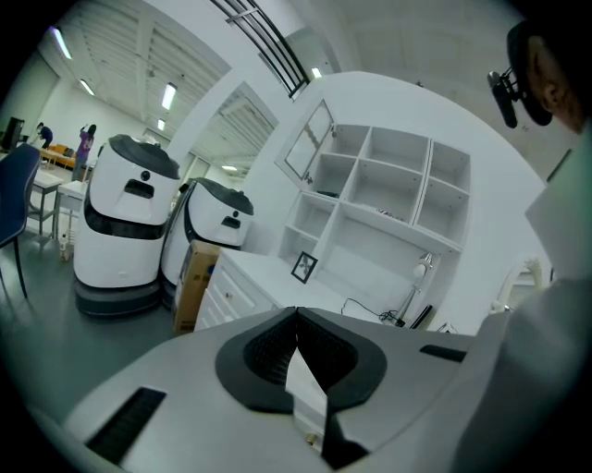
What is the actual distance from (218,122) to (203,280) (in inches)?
134.28

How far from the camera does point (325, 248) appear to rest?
2.783 feet

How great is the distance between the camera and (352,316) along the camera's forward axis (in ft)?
1.852

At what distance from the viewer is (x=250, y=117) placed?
6.705ft

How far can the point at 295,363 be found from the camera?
337 mm

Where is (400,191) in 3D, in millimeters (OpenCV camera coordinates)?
(701, -308, 784)

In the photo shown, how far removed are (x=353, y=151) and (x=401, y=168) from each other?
51.4cm

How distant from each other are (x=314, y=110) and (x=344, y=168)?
44.0 cm

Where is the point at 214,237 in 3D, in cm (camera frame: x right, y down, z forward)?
(-58.4, 0.2, 92.4)

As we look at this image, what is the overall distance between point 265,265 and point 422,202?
871 mm

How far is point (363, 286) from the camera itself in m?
0.804

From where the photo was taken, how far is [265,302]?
44.4cm

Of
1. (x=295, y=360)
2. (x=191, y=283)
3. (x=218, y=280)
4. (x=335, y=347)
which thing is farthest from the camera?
(x=191, y=283)

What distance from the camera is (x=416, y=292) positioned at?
0.563m

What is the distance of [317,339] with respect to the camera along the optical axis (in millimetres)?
79

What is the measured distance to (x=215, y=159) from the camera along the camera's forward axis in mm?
4264

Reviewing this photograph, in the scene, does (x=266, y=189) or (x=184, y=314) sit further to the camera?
(x=266, y=189)

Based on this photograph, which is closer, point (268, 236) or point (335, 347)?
point (335, 347)

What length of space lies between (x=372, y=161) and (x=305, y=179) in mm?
428

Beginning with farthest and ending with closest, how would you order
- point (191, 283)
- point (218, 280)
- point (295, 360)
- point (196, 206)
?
point (196, 206)
point (191, 283)
point (218, 280)
point (295, 360)

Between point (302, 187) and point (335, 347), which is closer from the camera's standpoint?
point (335, 347)

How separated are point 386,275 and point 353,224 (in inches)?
15.48

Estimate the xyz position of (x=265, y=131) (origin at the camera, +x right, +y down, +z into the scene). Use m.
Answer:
(-0.579, -2.095, 2.338)
